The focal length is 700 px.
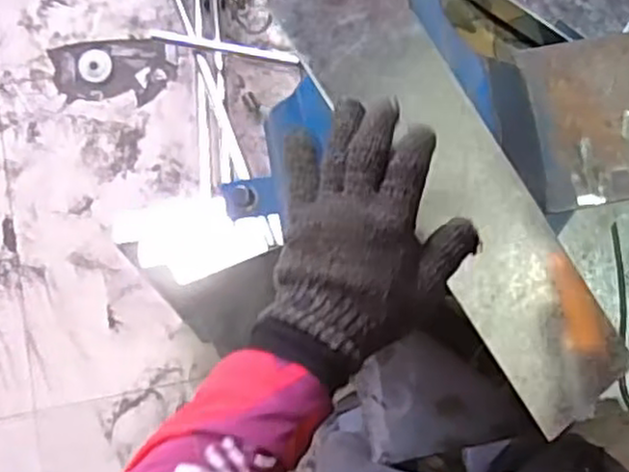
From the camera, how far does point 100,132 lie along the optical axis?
1407 mm

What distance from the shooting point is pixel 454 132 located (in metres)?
0.529

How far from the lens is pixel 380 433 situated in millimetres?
788

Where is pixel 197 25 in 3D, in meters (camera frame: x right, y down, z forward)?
(-0.194, -0.378, 1.287)

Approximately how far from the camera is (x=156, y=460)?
391 millimetres

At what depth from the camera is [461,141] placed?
52.8cm

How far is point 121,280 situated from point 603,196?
40.09 inches

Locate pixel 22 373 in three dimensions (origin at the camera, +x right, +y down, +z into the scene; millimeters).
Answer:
(-497, 236, 1408)

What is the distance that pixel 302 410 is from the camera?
0.407 meters

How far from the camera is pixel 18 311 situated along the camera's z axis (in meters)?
1.413

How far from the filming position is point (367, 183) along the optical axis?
1.521 ft

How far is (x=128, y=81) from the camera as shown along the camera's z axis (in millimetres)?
1401

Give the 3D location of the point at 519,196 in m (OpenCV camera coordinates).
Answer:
(0.162, -0.031, 0.527)
